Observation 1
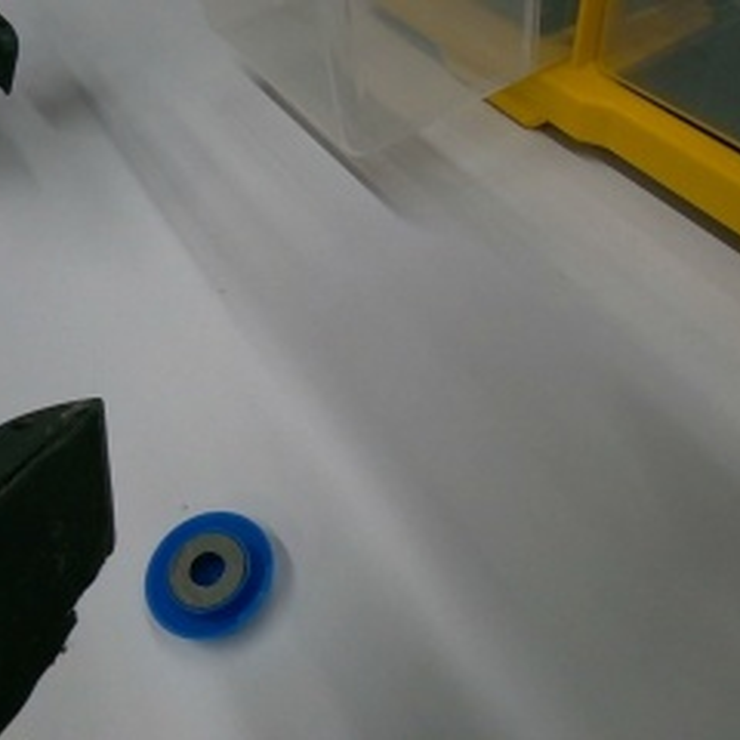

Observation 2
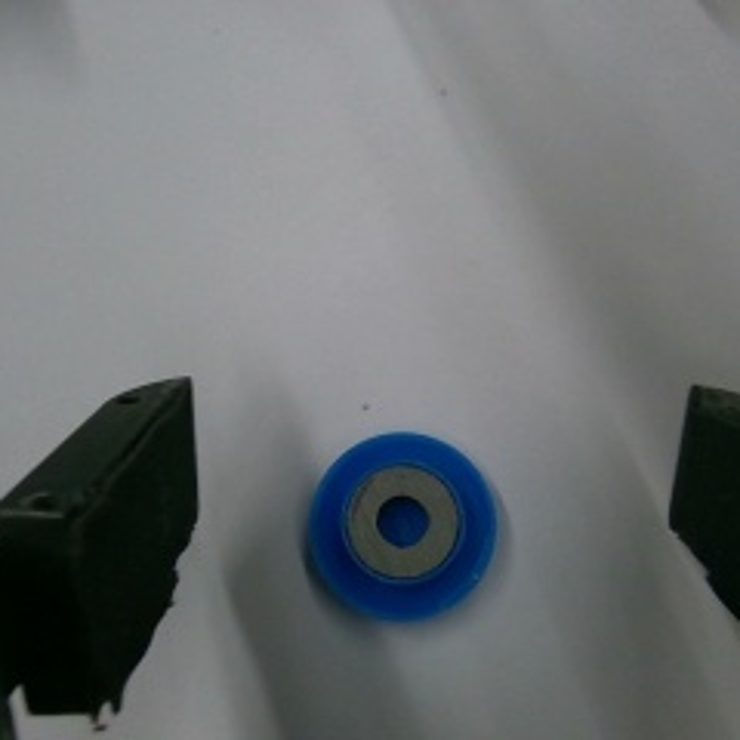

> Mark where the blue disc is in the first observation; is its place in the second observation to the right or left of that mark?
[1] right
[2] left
[1]
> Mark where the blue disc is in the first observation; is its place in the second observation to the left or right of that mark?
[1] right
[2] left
[1]
